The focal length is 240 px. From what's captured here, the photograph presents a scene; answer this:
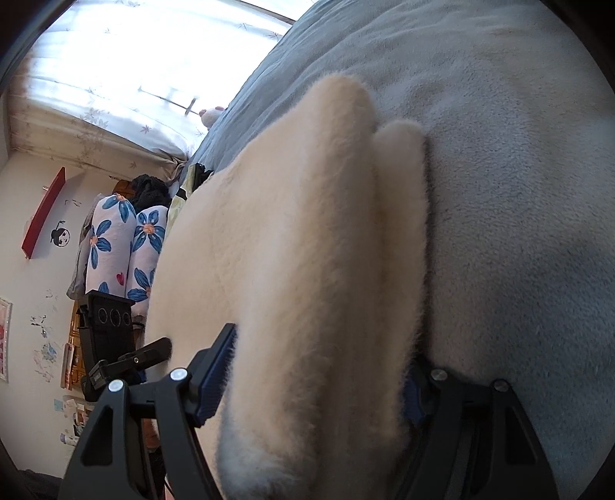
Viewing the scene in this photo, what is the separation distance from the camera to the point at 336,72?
0.659ft

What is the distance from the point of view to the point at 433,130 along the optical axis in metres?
0.098

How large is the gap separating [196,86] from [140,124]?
44.7 centimetres

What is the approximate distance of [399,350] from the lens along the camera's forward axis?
0.077 m

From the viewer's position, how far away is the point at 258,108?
401mm

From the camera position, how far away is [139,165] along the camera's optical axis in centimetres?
120.9

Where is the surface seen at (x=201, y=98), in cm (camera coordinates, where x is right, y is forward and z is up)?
(-61.1, 99.6, 95.5)

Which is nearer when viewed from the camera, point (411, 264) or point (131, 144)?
point (411, 264)

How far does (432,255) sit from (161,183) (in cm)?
146.8

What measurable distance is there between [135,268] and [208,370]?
108.1 centimetres

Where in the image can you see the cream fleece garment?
(299,246)

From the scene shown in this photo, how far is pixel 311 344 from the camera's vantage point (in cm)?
6.4

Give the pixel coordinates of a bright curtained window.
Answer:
(145,57)

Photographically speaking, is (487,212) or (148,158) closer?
(487,212)

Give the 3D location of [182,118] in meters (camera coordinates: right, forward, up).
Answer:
(-0.773, 1.083, 0.896)

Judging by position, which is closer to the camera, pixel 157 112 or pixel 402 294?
pixel 402 294

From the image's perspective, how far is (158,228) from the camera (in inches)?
38.94

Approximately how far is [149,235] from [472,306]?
1.211m

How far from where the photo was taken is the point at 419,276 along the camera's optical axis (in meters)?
0.083
